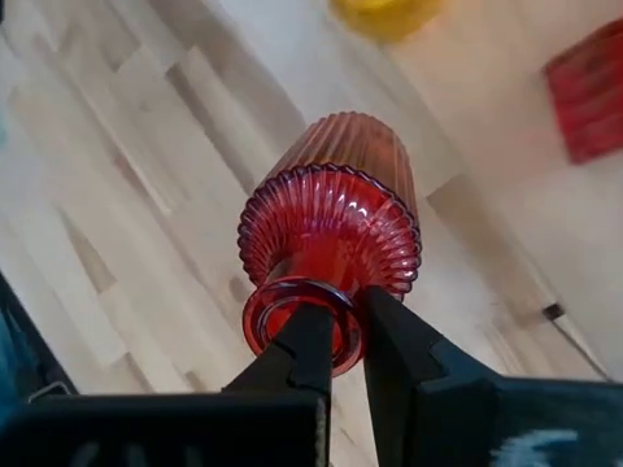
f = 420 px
A string stretched from the spot at (166, 122) to the spot at (16, 42) would measure 21.4 cm.
Measured point to point, the spot at (164, 382) and the spot at (332, 230) are 41.0 cm apart.
In this image, the depth of the spot at (16, 42) is roughly 46.4 cm.
Relative to the camera, the spot at (123, 74) sits at a depth of 43.3 cm.
The depth of the spot at (244, 254) is 13.4 cm.
